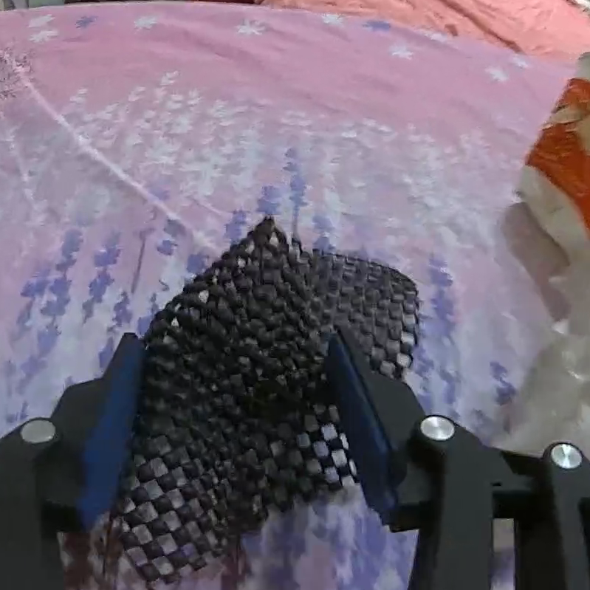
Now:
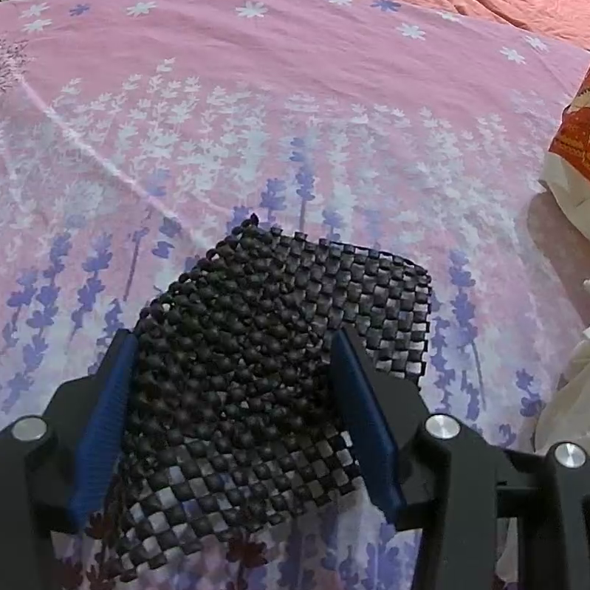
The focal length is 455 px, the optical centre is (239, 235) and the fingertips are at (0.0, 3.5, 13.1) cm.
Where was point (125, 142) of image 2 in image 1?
[131, 149]
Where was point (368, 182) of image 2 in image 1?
[355, 190]
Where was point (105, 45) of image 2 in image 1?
[110, 57]
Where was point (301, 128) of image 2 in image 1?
[295, 140]
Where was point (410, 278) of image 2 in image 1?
[397, 283]
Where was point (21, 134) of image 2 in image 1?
[32, 139]
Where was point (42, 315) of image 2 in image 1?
[55, 305]
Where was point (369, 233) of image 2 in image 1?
[356, 237]
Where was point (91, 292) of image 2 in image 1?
[101, 285]
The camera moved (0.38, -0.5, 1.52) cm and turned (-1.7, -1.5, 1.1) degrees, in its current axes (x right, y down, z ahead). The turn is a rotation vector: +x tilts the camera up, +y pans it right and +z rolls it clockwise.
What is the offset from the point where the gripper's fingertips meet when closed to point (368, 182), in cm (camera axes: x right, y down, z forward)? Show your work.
Same point in image 1: (355, 190)
Lens distortion: small
With the camera's turn undone = (355, 190) rotated by (1.7, 1.5, -1.1) degrees = (367, 174)
Disparity in y = 174 - 182 = -8 px, too small to triangulate
Estimated depth ~ 17.6 cm
Right of the camera = (x - centre x) * depth / focal length = (368 - 239) * 17.6 / 455 = 5.0 cm
Down from the camera = (y - centre y) * depth / focal length = (182 - 235) * 17.6 / 455 = -2.1 cm
From the fingertips = (right, down, depth) - fingertips = (5.0, -2.1, 17.6) - (0.0, 3.5, 13.1) = (5.0, -5.6, 4.5) cm
Would the fingertips close on that exact spot? no
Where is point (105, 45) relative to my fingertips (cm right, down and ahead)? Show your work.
Same point in image 1: (110, 57)
Lens distortion: too large to triangulate
Estimated depth ~ 24.7 cm
Right of the camera ~ -8.0 cm
Down from the camera ~ -11.3 cm
From the fingertips = (right, down, depth) - fingertips = (-8.0, -11.3, 24.7) - (0.0, 3.5, 13.1) = (-8.0, -14.8, 11.6) cm
Would the fingertips close on that exact spot? no
